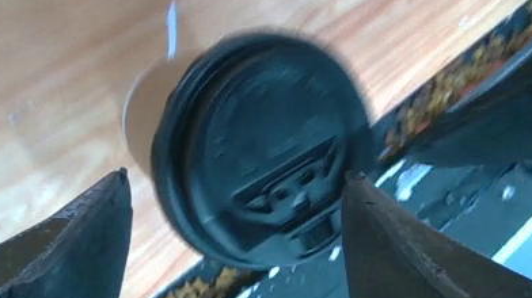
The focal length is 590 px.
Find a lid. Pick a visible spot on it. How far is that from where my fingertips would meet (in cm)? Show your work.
Where the fingertips would meet: pixel (235, 187), depth: about 14.9 cm
Lid: pixel (265, 136), depth: about 20.6 cm
Ahead = object depth - fingertip depth = 20.6 - 14.9 = 5.7 cm
Right of the fingertips: about 1.0 cm
Down from the fingertips: about -1.1 cm
Total distance = sqrt(ahead^2 + right^2 + down^2) = sqrt(5.7^2 + 1.0^2 + (-1.1)^2) = 5.9 cm
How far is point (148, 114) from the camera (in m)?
0.29
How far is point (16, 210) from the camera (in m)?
0.27
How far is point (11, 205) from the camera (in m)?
0.26
